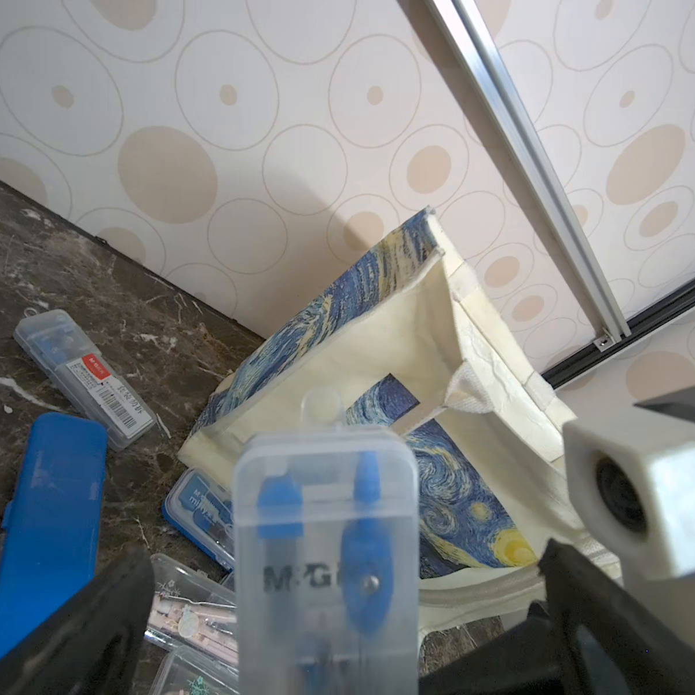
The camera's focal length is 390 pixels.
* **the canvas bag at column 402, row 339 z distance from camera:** 29 cm
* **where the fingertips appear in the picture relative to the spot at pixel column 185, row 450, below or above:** below
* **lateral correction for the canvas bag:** right
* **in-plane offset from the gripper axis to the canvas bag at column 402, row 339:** right by 4 cm / down by 4 cm
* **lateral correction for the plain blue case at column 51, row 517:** left
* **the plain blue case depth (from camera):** 25 cm
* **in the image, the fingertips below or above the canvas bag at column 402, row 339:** below
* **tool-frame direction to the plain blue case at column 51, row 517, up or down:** down
